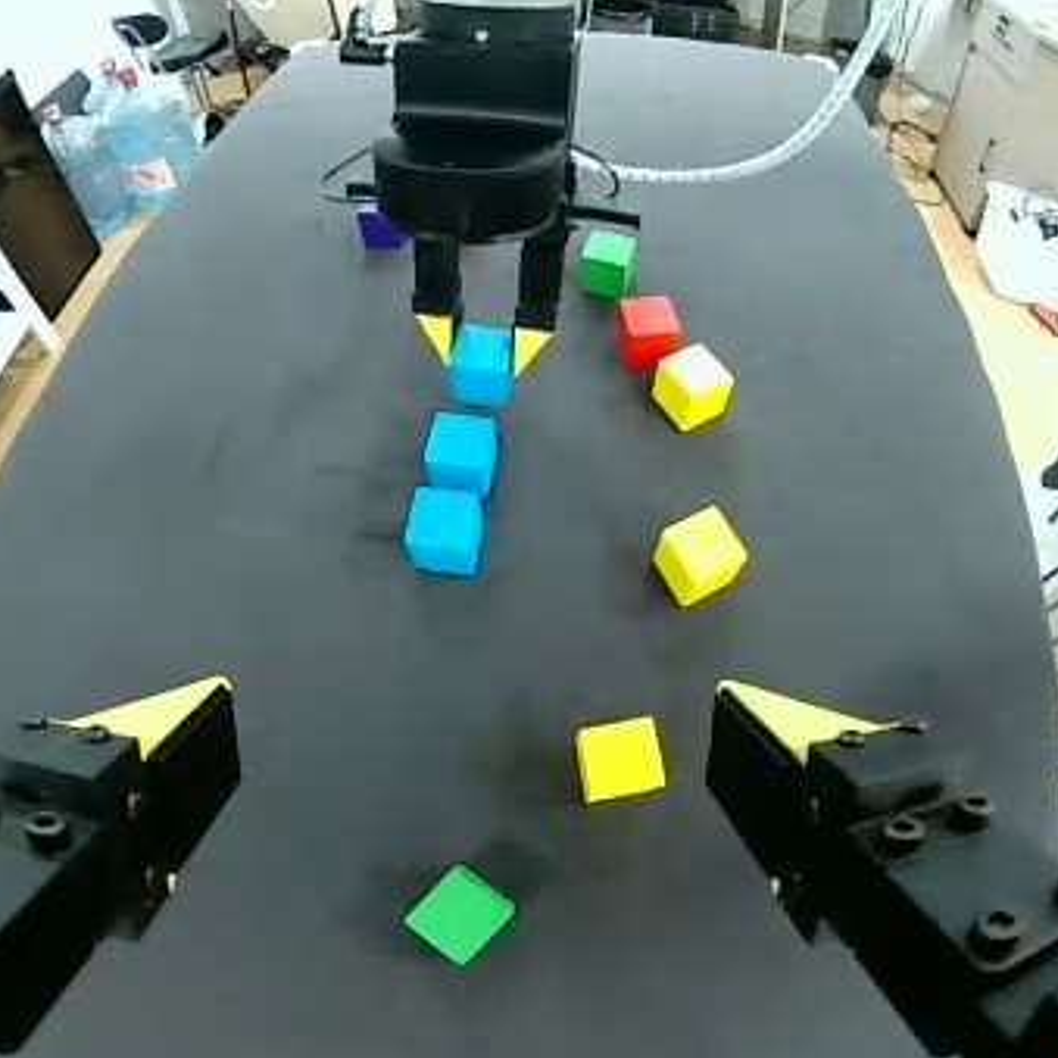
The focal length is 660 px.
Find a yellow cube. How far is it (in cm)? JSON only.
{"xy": [616, 750], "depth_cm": 23.9}
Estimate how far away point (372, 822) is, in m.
0.255
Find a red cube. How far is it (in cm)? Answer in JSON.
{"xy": [650, 335], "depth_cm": 35.7}
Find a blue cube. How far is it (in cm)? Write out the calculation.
Pixel: (444, 529)
Endpoints: (438, 573), (450, 492)
Apparent span = sqrt((450 - 438)^2 + (573 - 492)^2) = 82 px
True span: about 3.9 cm
Depth = focal length * true span / apparent span = 660 * 3.9 / 82 = 31.4 cm
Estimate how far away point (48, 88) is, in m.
1.782
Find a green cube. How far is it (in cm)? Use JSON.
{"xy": [463, 906], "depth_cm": 21.0}
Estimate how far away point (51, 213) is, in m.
1.572
